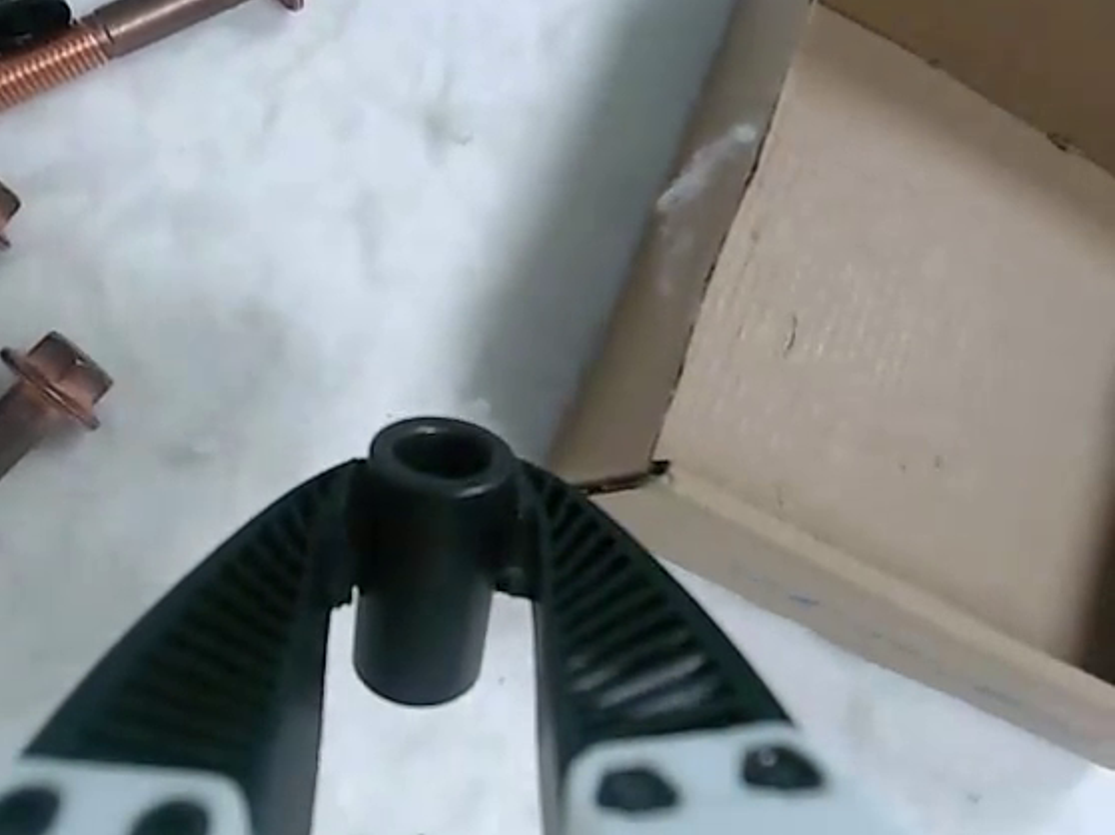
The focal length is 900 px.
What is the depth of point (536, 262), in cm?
19.2
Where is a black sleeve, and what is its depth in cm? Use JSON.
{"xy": [420, 602], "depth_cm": 12.1}
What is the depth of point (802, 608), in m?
0.17
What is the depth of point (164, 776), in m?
0.08
